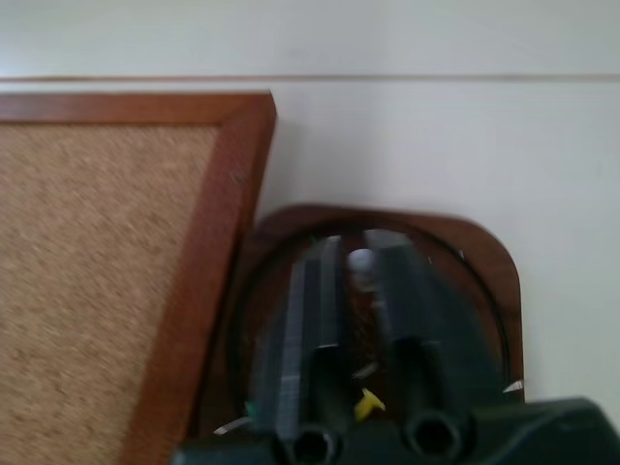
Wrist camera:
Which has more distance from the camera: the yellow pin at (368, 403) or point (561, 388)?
Point (561, 388).

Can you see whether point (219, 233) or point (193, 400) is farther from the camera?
Point (219, 233).

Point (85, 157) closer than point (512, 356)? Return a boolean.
False

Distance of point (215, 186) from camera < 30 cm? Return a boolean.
True

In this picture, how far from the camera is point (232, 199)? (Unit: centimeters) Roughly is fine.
14 cm.

